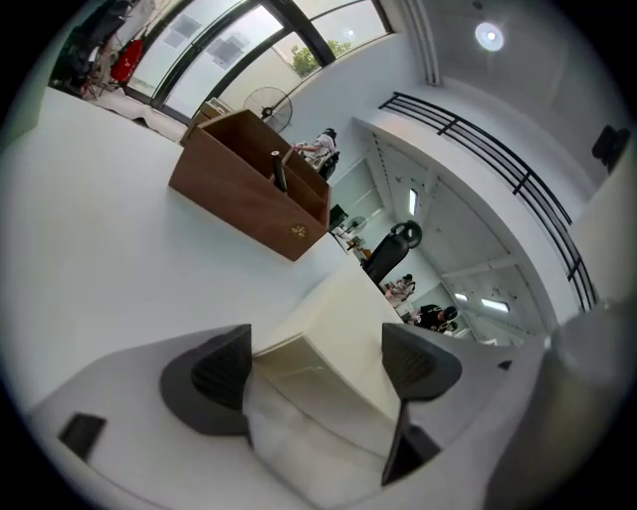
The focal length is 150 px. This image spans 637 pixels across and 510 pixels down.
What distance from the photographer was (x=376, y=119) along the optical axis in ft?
7.189

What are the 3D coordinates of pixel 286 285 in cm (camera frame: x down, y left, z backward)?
(4.0, 3.9, -17.4)

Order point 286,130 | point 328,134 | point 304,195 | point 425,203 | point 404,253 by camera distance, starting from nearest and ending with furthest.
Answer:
1. point 304,195
2. point 404,253
3. point 328,134
4. point 286,130
5. point 425,203

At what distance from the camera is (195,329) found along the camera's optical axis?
72mm

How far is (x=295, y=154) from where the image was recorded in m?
0.218

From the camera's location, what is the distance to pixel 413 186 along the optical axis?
3179mm

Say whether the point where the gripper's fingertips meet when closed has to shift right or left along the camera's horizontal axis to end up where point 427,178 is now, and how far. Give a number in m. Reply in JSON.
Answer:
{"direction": "right", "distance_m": 1.946}

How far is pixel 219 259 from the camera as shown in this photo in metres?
0.122

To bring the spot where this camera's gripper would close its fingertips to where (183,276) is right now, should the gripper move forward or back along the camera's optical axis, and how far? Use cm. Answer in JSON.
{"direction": "back", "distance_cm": 2.4}

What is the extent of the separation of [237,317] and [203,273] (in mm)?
44

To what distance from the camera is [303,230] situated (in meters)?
0.190

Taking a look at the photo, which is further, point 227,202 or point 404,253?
point 404,253

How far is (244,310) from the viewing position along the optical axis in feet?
0.363

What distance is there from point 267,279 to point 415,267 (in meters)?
6.207

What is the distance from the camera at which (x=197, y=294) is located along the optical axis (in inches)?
3.44

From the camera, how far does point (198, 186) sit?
0.415 feet

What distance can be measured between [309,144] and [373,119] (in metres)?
1.390

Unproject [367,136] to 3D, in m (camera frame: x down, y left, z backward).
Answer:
(-2.785, -1.184, -2.998)

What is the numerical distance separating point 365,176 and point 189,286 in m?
4.912

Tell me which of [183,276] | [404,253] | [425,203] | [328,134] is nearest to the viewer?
[183,276]

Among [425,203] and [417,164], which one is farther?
[425,203]

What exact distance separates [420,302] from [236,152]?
6.426 m

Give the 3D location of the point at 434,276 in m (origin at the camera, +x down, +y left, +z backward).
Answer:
(0.899, -4.224, -4.633)

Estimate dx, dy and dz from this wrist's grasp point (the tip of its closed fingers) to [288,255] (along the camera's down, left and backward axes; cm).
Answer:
(-4.8, 5.2, -10.1)

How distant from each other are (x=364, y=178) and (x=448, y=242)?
3007 millimetres

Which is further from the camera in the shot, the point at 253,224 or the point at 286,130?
the point at 286,130

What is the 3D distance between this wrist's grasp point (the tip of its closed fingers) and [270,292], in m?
0.070
